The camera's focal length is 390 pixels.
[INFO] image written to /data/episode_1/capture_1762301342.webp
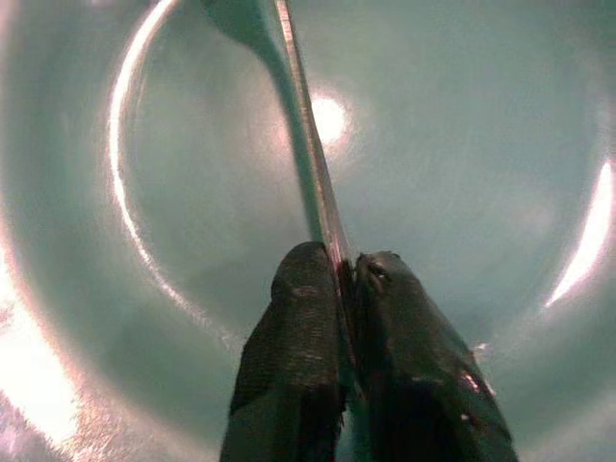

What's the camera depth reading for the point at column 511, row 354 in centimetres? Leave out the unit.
10
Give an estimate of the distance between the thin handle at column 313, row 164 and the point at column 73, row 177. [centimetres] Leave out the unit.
7
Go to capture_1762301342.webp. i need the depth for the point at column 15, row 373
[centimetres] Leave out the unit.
9
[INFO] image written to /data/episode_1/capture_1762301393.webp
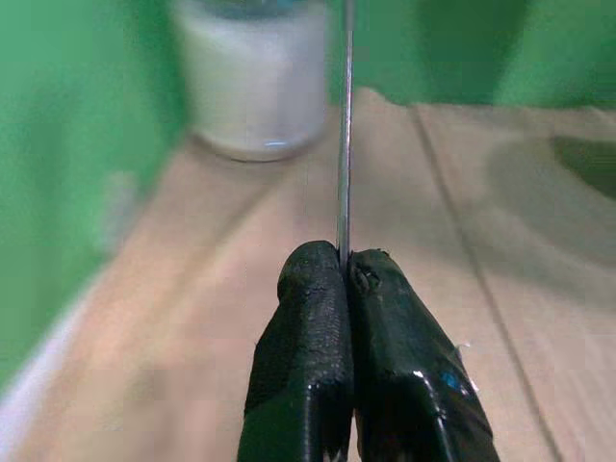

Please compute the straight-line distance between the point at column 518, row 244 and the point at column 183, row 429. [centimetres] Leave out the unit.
21
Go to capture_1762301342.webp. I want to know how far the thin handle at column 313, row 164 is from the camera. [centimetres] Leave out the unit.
11
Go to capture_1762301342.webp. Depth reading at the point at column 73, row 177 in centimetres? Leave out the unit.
11
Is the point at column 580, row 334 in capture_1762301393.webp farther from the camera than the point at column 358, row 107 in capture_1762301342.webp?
yep
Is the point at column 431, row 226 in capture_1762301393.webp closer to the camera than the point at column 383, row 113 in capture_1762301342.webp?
nope
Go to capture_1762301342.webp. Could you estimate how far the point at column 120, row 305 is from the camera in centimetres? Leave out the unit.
10
